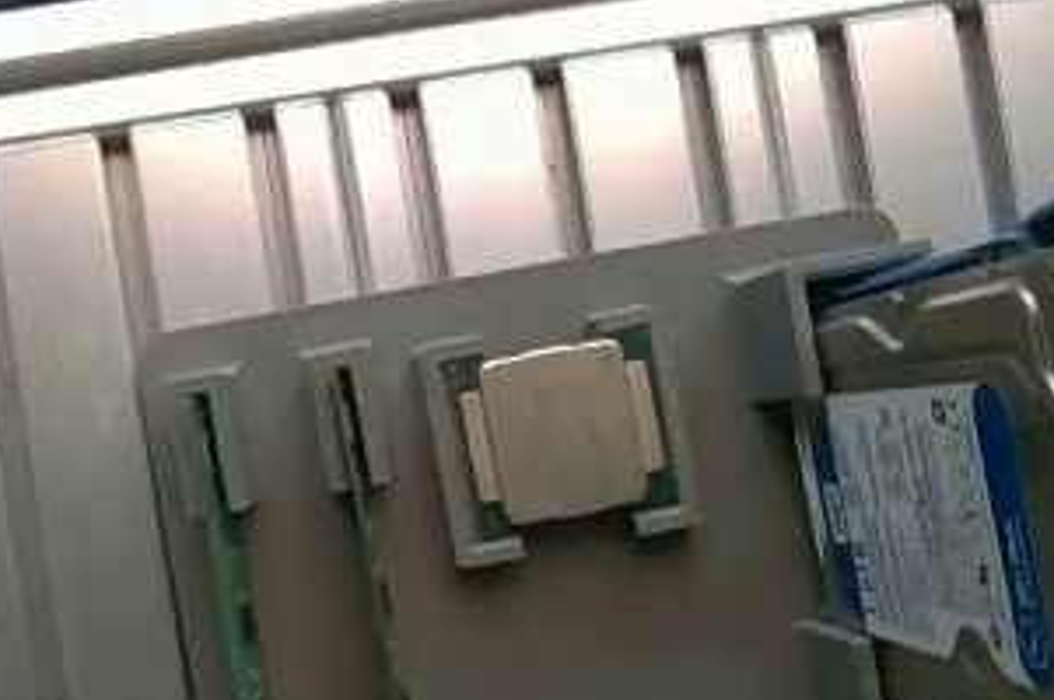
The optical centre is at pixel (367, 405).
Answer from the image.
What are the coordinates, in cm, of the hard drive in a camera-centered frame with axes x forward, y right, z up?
(25.0, 11.9, -0.8)
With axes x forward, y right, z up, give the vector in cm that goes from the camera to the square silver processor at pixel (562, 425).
(35.5, 5.0, -0.5)
